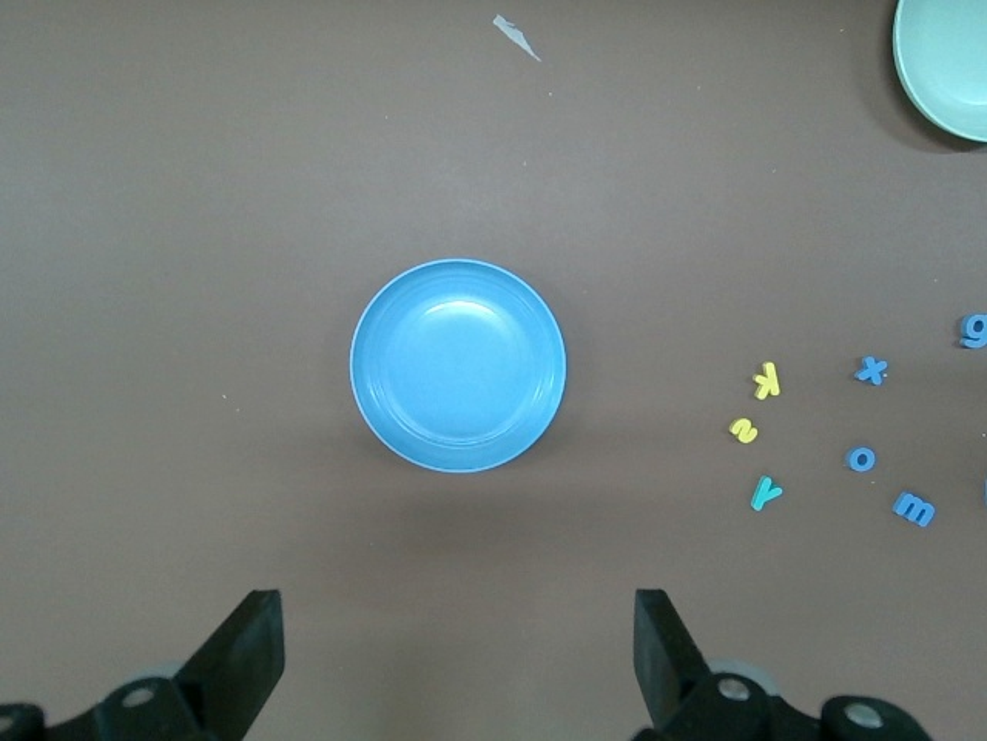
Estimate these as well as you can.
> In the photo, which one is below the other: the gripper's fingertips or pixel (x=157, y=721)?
Pixel (x=157, y=721) appears below the gripper's fingertips in the photo.
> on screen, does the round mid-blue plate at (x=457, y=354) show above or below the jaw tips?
The round mid-blue plate at (x=457, y=354) appears above the jaw tips in the shot.
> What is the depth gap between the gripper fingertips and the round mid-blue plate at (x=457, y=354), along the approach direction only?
40.5 centimetres more.
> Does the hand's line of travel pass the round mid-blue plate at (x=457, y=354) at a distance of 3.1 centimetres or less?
No
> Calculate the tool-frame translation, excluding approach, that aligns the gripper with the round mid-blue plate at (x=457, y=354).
The gripper should go 2.9 centimetres to the left and 4.8 centimetres up.
